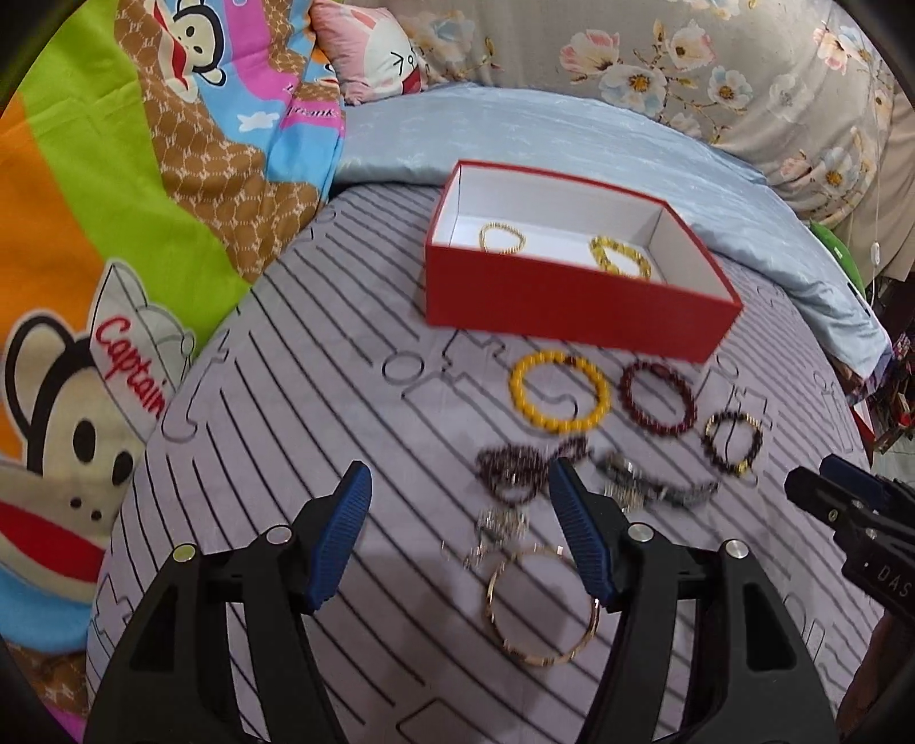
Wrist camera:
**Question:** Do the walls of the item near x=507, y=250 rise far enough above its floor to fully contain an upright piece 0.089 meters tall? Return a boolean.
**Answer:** False

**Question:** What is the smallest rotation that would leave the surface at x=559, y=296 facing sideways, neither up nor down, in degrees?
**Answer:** 1

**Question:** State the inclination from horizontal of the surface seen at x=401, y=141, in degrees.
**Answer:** 1

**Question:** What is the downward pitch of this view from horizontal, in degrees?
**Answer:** 52

